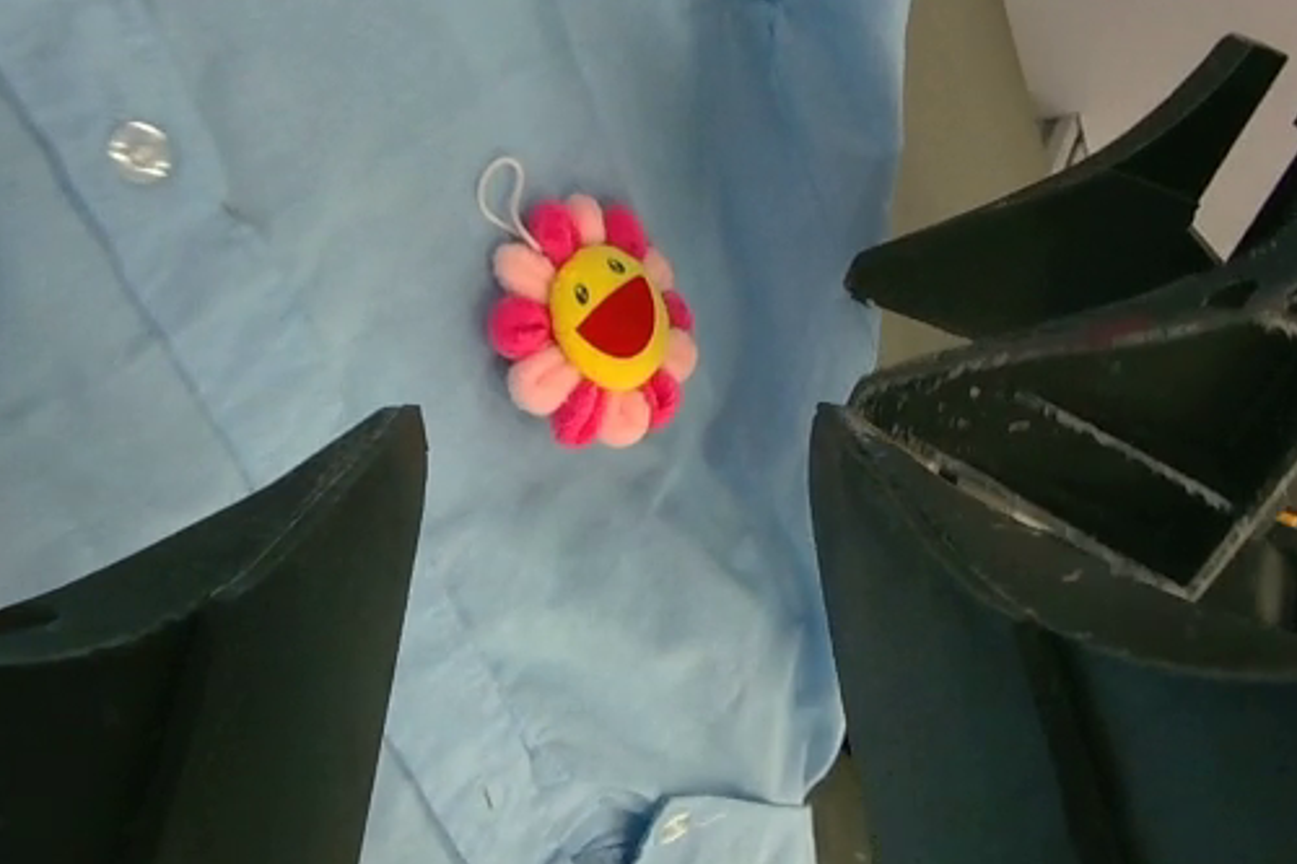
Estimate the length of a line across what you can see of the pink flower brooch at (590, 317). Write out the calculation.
Actual span ~ 6.8 cm
Edges: (581, 194), (600, 443)
Span in the image = sqrt((600 - 581)**2 + (443 - 194)**2) = 250 px
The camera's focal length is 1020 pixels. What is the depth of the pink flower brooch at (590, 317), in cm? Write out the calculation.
Depth = focal length * actual span / span in the image = 1020 * 6.8 / 250 = 27.7 cm
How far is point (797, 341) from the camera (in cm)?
33.9
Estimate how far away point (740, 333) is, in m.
0.337
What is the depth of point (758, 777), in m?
0.326
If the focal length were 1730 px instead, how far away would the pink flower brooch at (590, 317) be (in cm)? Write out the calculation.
Depth = focal length * actual span / span in the image = 1730 * 6.8 / 250 = 47.1 cm
